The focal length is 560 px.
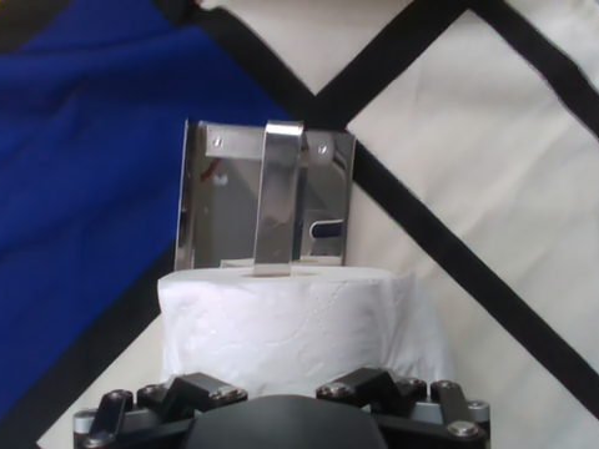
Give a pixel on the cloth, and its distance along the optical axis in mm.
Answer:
(39, 186), 337 mm

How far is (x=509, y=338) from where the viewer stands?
0.354 metres

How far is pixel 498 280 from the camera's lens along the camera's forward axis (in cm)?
35.4

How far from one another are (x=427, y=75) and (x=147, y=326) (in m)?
0.230

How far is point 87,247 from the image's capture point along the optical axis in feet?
1.111

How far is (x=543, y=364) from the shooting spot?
35.4 cm

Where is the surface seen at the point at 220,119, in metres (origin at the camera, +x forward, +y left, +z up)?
(0.343, 0.048, 0.064)

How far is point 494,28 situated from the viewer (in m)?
0.349

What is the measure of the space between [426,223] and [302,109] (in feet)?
0.343

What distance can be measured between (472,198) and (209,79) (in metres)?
0.178

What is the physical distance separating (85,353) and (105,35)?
192 mm

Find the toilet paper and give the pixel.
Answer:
(286,327)

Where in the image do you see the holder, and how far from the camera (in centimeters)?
(266,196), 27.5 centimeters

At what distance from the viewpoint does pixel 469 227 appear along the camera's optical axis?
1.160ft

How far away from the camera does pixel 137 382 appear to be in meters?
0.340

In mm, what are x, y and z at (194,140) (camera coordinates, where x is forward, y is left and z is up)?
(340, 64, 51)

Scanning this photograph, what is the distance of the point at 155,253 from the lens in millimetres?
341
